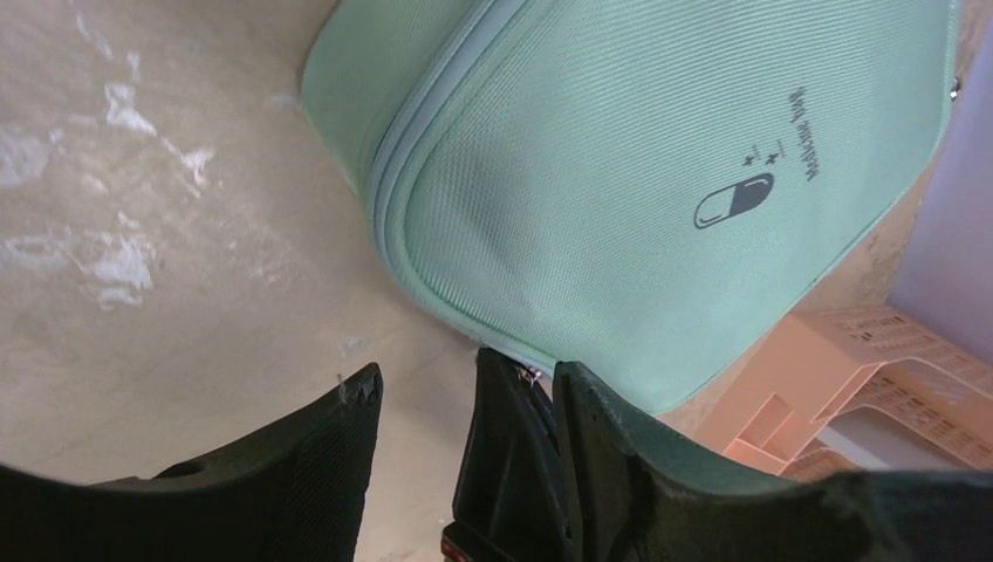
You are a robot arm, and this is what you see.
1. How far forward until the jaws are level with the dark pill logo?
Options: 8.1 cm | 17.7 cm
8.1 cm
2. How far does the dark pill logo sit to either side of the jaws?
Options: left by 10.4 cm | right by 10.4 cm
right by 10.4 cm
